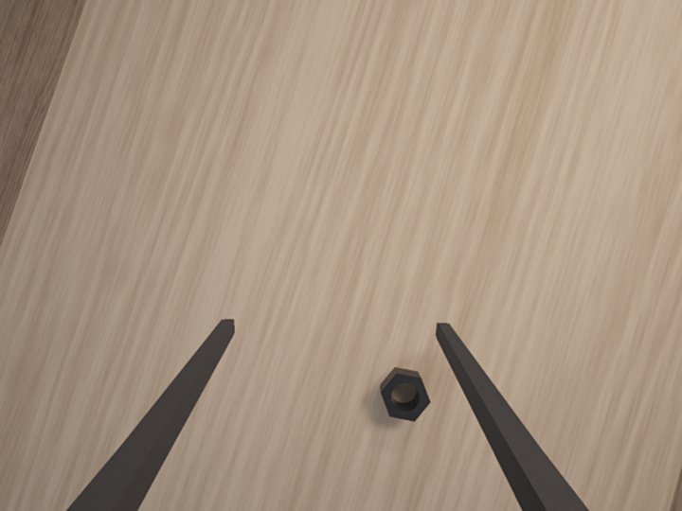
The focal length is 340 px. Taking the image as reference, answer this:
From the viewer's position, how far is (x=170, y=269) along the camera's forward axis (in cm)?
34.2

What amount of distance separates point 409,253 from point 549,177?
14.8 cm

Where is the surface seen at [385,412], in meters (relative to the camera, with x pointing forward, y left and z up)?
(0.316, -0.042, -0.147)

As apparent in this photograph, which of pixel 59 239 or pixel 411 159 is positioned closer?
pixel 411 159

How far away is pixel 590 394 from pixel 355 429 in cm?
21.4

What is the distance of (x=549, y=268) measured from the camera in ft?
1.02

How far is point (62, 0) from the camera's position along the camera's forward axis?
113.8 cm

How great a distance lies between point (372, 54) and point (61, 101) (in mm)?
338

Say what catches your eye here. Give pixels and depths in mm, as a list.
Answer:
- nut [407,407]: 303 mm

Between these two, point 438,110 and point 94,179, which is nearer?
point 438,110

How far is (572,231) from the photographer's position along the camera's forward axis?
0.31 meters

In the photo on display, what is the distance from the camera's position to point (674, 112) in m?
0.31

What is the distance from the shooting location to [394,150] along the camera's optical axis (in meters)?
0.33

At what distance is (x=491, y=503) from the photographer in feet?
0.99

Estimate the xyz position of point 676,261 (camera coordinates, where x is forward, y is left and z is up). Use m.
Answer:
(0.302, -0.301, -0.006)

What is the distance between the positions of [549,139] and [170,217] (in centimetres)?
38.0

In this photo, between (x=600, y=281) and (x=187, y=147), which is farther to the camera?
(x=187, y=147)

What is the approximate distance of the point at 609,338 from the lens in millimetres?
303
